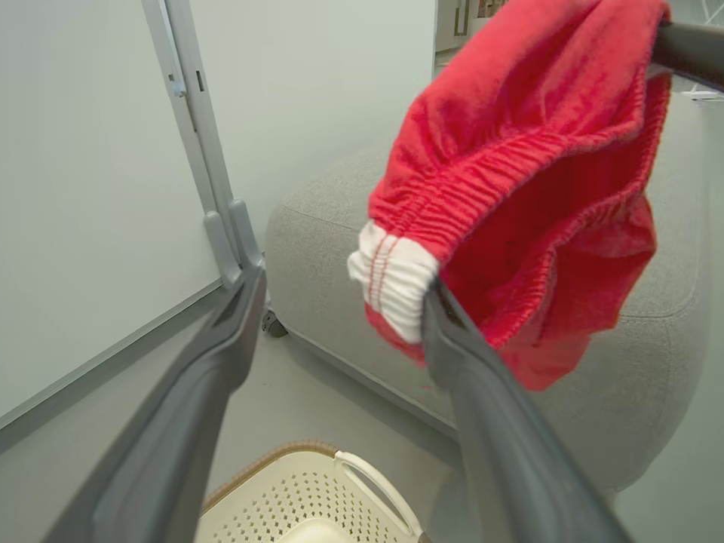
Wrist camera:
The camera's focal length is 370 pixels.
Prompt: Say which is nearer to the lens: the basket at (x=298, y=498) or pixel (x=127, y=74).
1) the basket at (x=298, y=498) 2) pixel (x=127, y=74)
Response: 1) the basket at (x=298, y=498)

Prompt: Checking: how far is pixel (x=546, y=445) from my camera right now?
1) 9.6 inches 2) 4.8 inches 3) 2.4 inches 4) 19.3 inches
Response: 3) 2.4 inches

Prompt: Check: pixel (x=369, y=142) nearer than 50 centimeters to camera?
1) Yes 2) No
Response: 2) No

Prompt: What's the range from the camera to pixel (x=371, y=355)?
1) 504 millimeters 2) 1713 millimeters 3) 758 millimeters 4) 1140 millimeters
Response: 1) 504 millimeters

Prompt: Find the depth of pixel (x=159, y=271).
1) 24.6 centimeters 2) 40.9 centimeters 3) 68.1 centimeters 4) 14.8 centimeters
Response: 3) 68.1 centimeters

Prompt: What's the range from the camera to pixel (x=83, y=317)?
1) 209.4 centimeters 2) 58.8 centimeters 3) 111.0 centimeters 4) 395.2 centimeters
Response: 2) 58.8 centimeters

